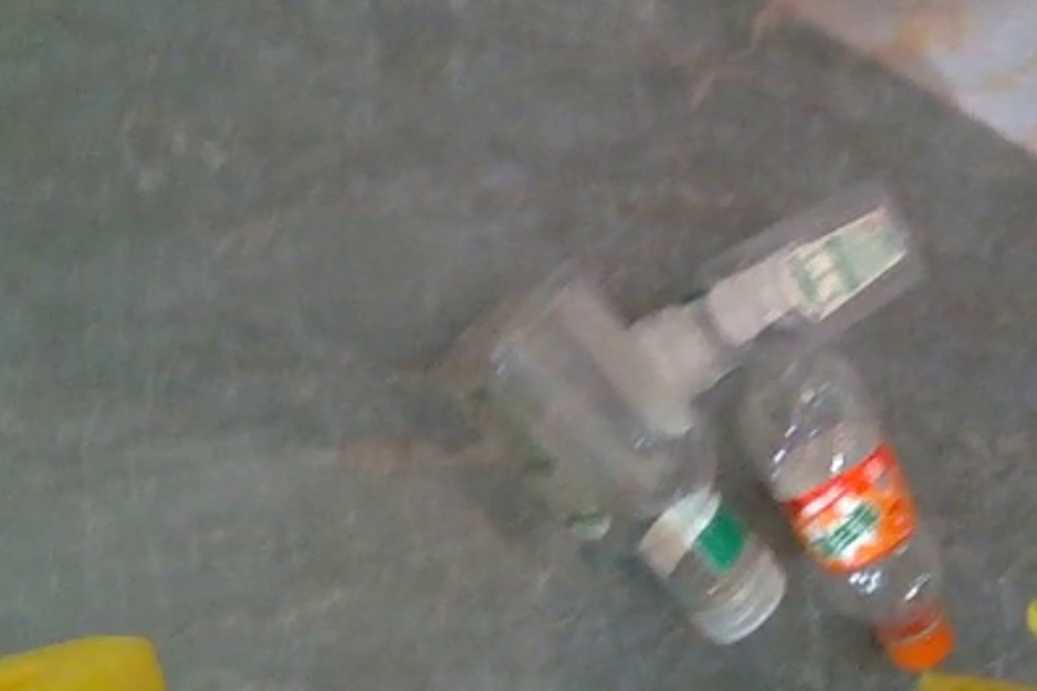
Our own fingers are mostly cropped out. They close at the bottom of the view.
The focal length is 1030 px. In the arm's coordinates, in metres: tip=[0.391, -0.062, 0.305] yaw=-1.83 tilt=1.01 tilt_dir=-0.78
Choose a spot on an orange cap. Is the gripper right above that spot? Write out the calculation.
Orange cap: pixel (917, 642)
Going straight down, the gripper lands at: (86, 675)
Offset right in the image ≈ 0.339 m
Offset up in the image ≈ 0.014 m
Image right, in the arm's axes = (cos(yaw), sin(yaw)) = (cos(-1.83), sin(-1.83)) = (-0.256, -0.967)
Image up, in the arm's axes = (-sin(yaw), cos(yaw)) = (0.967, -0.256)
Move = offset right × image right + offset up × image up = 0.339 × (-0.256, -0.967) + 0.014 × (0.967, -0.256) = (-0.073, -0.331) m
New position = tip + move = (0.391, -0.062) + (-0.073, -0.331) = (0.318, -0.393) m
Length of the move = √((-0.073)² + (-0.331)²) = 0.339 m
Lined up (within 0.02 m)? 0.339 ≥ 0.02, so no
